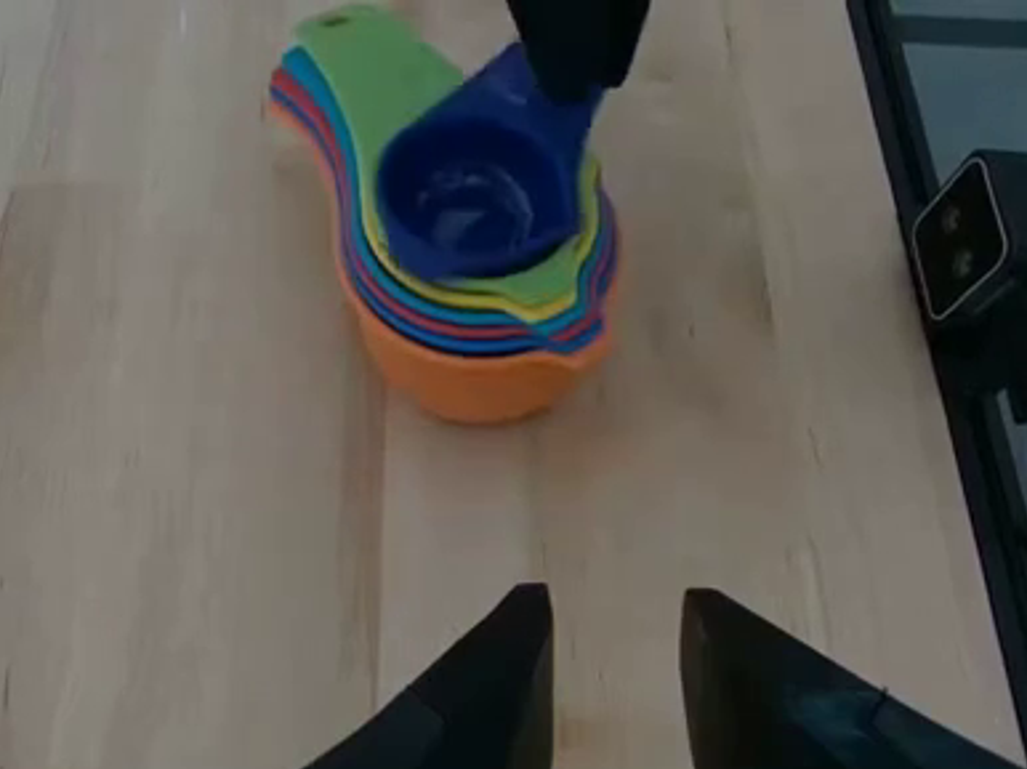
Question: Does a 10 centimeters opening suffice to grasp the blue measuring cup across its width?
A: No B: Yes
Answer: B

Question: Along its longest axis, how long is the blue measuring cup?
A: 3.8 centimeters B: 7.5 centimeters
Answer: B

